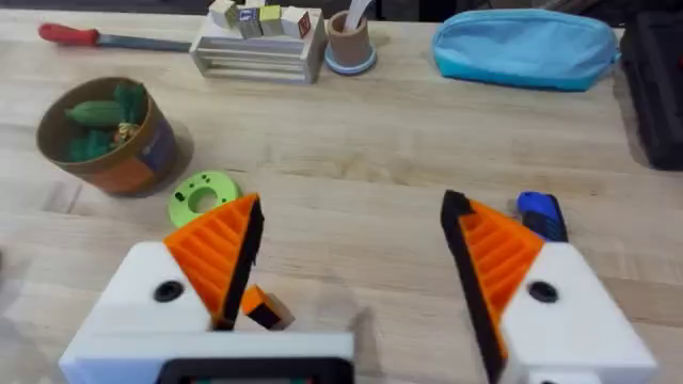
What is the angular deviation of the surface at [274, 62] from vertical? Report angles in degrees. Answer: 14 degrees
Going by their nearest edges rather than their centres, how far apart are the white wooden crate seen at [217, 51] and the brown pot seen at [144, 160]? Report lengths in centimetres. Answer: 10.6 centimetres
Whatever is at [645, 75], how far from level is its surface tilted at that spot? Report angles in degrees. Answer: 86 degrees
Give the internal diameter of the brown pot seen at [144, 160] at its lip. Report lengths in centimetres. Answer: 13.0 centimetres
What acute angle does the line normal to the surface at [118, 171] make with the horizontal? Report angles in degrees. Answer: 5 degrees
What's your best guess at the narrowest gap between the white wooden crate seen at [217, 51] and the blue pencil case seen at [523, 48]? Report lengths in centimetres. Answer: 16.3 centimetres
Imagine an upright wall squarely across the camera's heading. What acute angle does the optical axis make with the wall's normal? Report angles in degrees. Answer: 61 degrees
